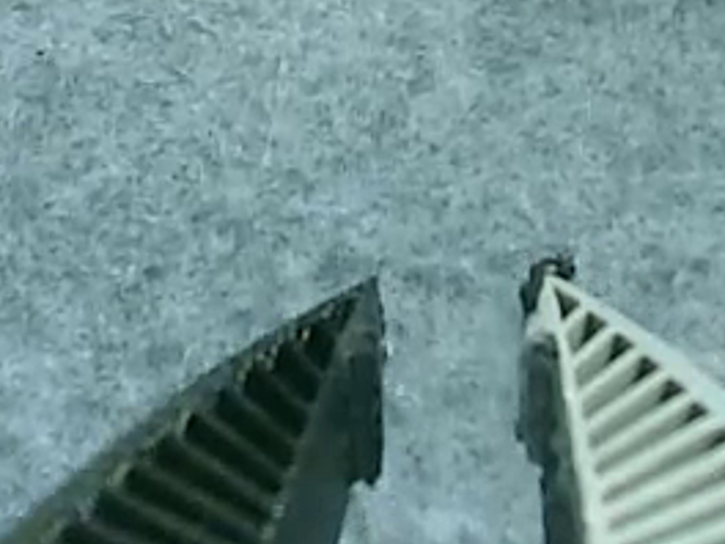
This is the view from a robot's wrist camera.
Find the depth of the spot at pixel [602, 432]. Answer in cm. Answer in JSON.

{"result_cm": 10.8}

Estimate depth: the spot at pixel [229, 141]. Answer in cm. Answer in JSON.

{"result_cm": 19.6}

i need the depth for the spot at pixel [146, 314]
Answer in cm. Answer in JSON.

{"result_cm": 18.7}

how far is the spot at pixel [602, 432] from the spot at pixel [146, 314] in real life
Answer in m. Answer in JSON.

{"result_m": 0.095}

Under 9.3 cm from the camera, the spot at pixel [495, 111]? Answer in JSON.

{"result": false}

